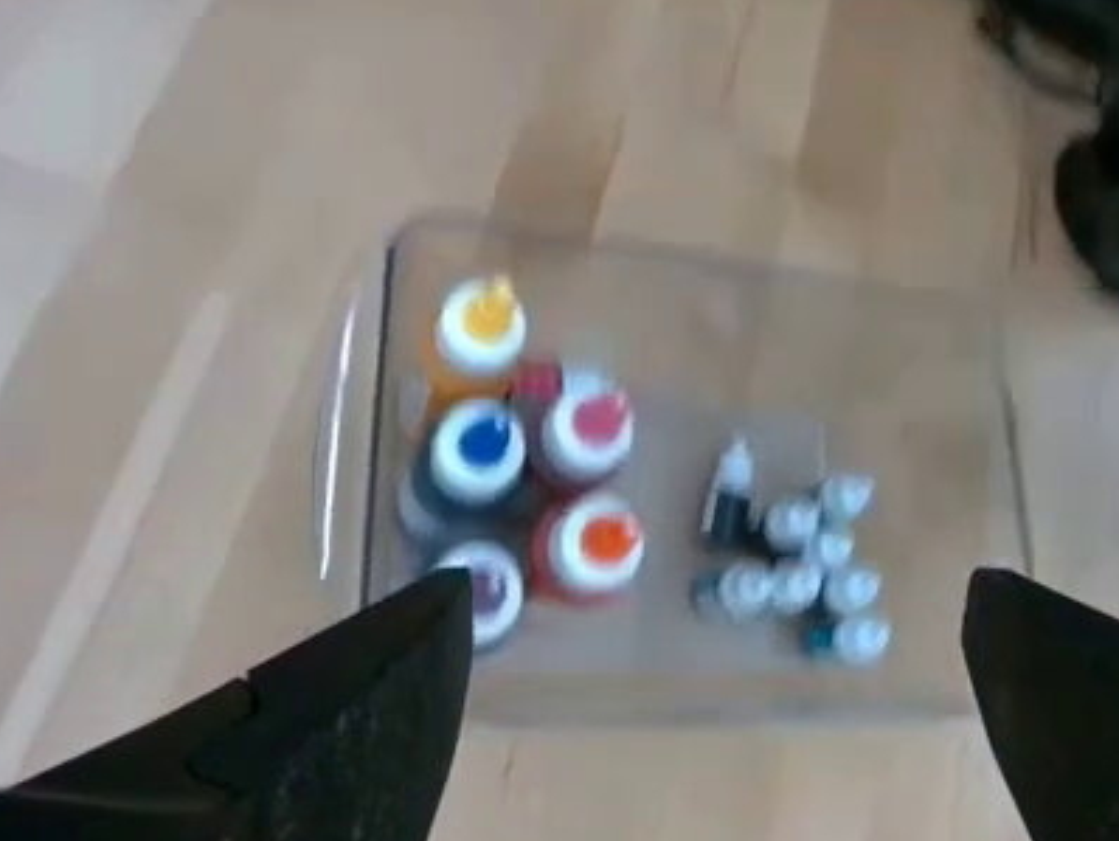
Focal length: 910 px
Determine the physical width of the white cap @ (470, 485). [cm]
2.9 centimetres
How far away from the viewer does the white cap @ (470, 485) sit (cm)?
28.5 centimetres
